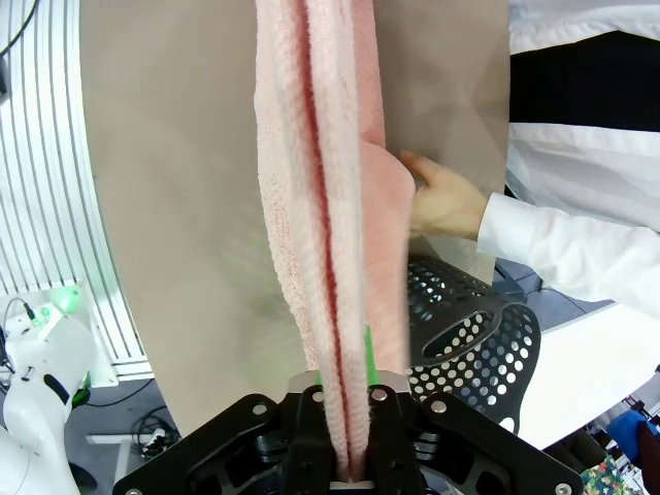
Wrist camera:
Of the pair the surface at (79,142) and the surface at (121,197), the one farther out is the surface at (79,142).
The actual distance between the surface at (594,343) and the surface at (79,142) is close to 128.3 centimeters.
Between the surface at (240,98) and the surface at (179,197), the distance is 14.5 centimeters.
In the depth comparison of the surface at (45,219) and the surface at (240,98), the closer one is the surface at (240,98).
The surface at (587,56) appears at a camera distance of 34.0 centimeters.
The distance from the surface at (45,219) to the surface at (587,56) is 86.1 centimeters.
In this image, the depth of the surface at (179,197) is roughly 44.1 centimeters.
